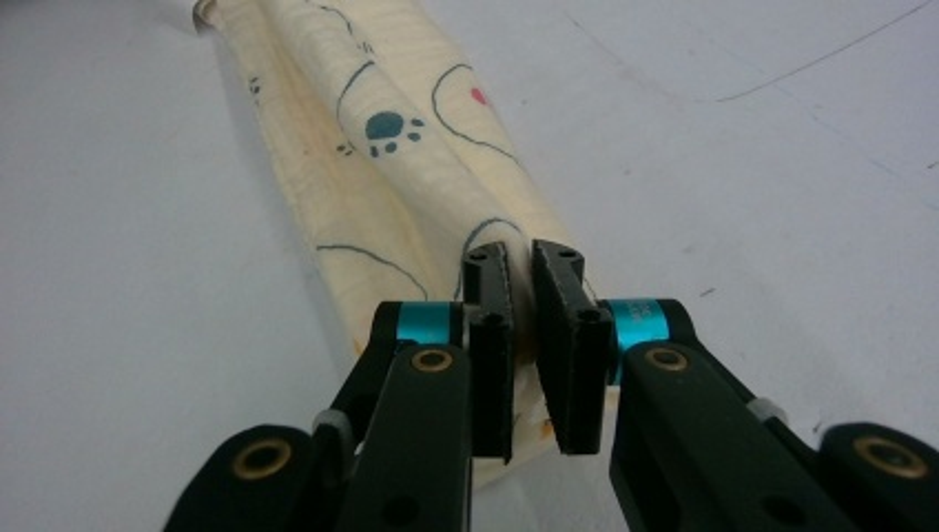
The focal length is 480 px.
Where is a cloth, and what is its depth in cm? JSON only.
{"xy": [408, 189], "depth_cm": 12.4}
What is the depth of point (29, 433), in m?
0.143
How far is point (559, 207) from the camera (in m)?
0.160
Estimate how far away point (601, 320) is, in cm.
7.5
